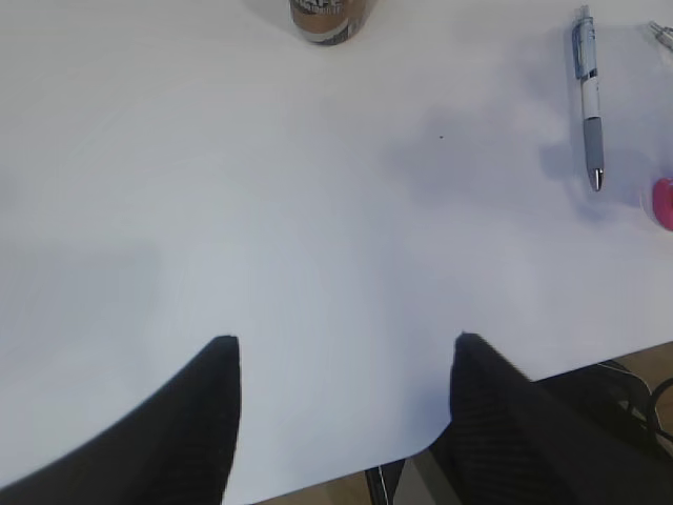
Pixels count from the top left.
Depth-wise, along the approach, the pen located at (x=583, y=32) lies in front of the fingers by 33.6 cm.
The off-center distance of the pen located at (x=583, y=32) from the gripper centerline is 18.6 cm to the right.
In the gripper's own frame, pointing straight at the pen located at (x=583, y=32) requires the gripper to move up.
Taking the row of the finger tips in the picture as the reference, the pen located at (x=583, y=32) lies above it.
